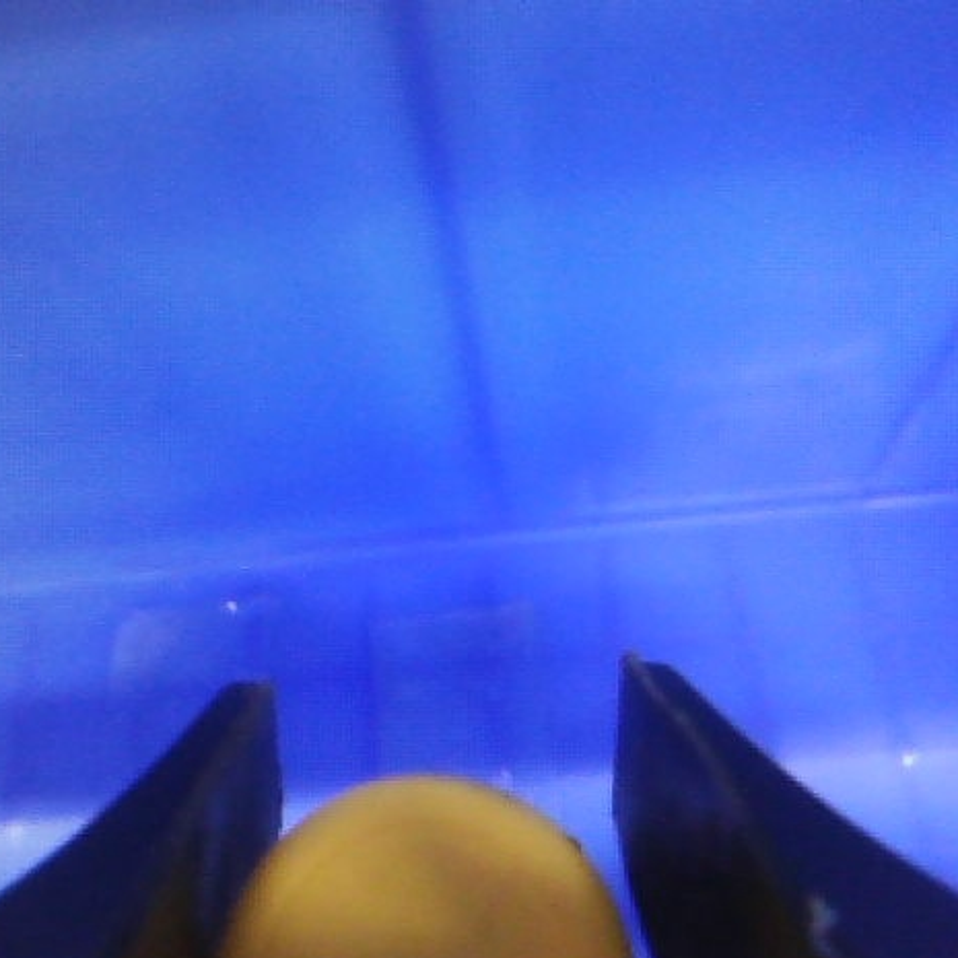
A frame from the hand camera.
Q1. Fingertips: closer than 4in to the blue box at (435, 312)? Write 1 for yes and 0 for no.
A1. 1

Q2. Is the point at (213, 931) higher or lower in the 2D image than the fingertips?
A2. lower

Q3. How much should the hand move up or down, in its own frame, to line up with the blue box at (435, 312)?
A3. up 44mm

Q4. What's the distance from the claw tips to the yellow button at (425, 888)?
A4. 24mm

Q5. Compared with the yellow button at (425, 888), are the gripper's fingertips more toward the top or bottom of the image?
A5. top

